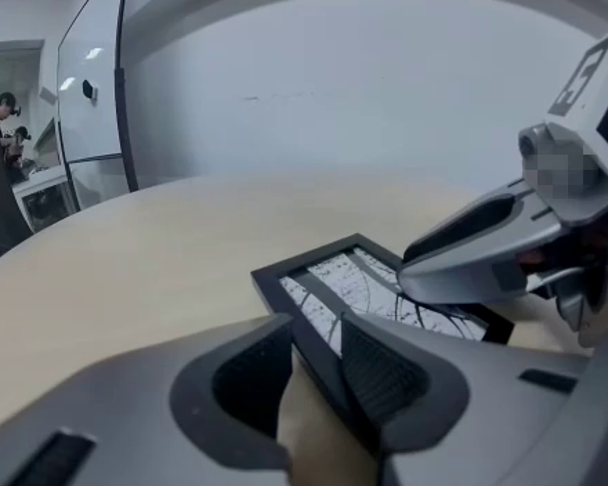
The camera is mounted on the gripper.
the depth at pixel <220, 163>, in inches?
33.8 inches
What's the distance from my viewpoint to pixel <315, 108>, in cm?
59.4 centimetres
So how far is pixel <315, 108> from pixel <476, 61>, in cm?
51.9 centimetres
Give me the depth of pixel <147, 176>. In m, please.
1.158 metres
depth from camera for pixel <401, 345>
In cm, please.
7.0 centimetres
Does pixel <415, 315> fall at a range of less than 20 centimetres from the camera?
yes
